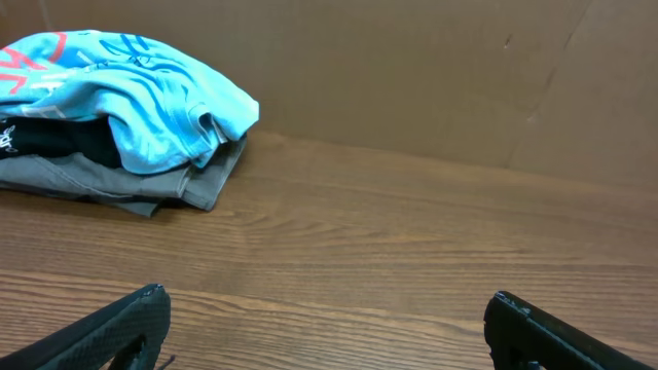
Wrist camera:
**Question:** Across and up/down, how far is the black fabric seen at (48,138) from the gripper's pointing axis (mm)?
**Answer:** 285mm left, 31mm down

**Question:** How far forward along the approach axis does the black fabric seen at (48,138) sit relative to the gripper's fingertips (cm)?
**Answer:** 25.0cm

